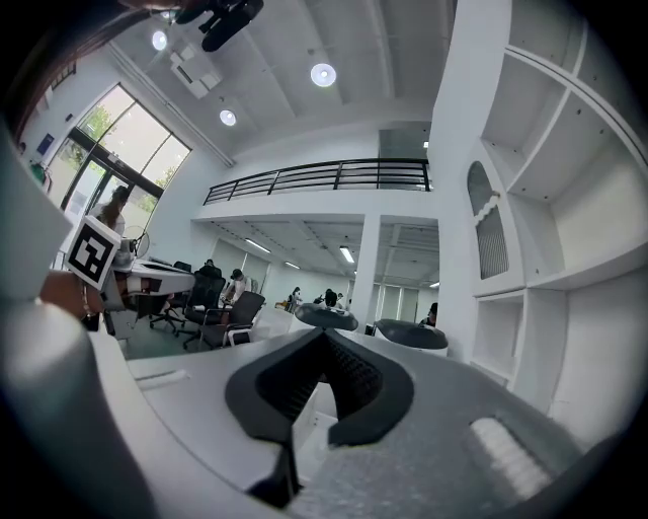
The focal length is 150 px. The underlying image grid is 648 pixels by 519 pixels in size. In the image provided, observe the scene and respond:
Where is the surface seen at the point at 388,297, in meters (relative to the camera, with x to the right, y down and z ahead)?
(2.485, 1.697, 5.709)

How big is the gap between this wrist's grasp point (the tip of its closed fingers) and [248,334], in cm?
185.2

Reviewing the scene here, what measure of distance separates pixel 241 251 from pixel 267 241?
79.13 inches

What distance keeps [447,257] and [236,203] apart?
3889mm

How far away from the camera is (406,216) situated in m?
1.807

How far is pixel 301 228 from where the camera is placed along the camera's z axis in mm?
3061

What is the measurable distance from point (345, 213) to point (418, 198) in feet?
3.386

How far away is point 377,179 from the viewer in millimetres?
2324

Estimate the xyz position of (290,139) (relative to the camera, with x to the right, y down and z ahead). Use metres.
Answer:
(-0.965, -3.127, 3.516)

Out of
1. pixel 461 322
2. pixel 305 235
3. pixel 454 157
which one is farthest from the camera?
pixel 305 235

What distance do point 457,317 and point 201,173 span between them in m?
6.462

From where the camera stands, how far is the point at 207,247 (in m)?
4.439

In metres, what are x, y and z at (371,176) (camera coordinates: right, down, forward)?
(0.773, -1.328, 2.388)

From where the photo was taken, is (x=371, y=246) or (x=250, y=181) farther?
(x=250, y=181)

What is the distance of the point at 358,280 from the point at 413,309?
501.3 centimetres

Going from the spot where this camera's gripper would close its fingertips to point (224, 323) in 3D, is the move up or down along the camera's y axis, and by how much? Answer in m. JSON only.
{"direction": "down", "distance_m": 0.899}

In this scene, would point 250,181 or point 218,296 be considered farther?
point 250,181

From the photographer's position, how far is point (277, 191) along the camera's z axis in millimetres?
2992

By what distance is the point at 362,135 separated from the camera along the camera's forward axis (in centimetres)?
296.7

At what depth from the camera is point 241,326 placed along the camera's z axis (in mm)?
1426

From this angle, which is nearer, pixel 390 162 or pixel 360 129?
pixel 390 162

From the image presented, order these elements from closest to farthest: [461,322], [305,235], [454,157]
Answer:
[461,322]
[454,157]
[305,235]

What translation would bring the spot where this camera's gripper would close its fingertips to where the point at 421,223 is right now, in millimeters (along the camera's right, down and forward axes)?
(1308, -477, 1750)

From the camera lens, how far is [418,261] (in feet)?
12.062

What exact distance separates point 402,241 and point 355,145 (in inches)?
91.98

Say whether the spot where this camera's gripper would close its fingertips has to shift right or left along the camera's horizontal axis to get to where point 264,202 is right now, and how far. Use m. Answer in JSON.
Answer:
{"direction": "left", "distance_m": 1.159}

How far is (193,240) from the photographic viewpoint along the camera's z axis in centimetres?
395.7
